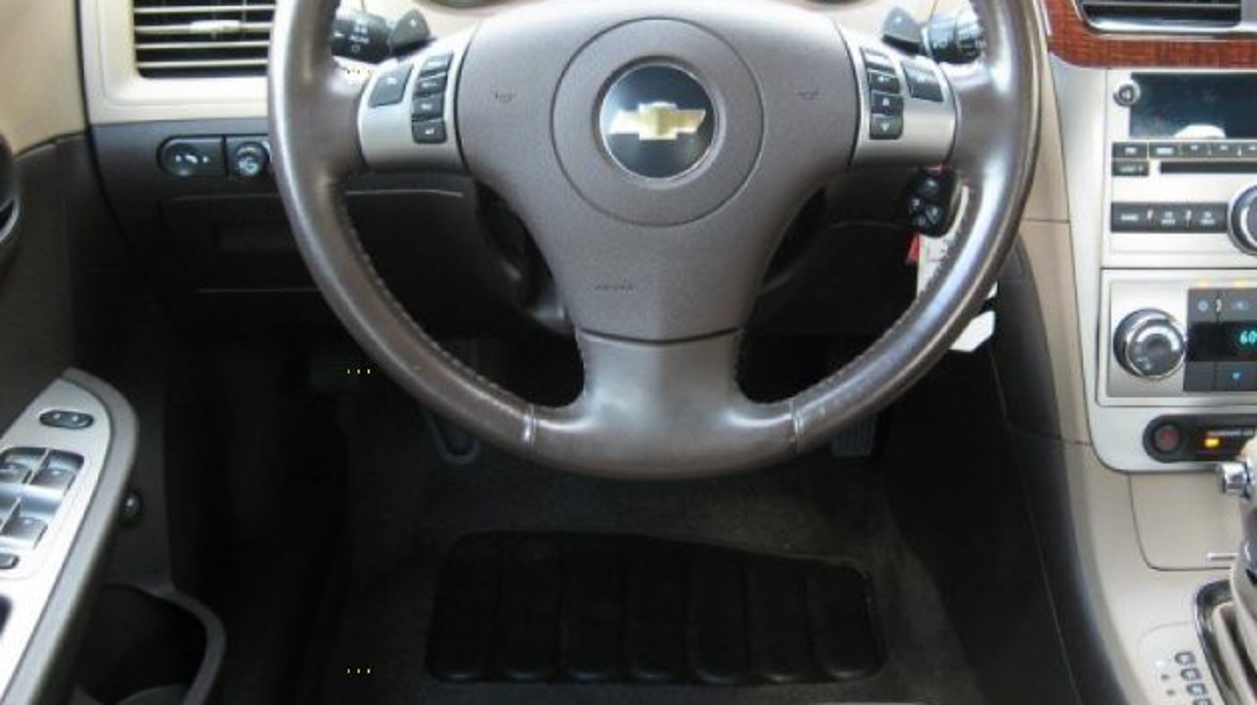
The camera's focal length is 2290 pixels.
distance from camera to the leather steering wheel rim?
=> approx. 1.19 metres
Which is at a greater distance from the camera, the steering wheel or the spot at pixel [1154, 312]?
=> the spot at pixel [1154, 312]
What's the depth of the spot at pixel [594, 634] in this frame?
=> approx. 1.72 metres
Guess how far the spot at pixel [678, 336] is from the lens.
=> approx. 1.19 metres
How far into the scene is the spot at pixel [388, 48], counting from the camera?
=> approx. 1.21 metres
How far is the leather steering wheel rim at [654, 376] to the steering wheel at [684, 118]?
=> approx. 0.14 metres
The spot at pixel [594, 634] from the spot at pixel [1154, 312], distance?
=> approx. 0.54 metres
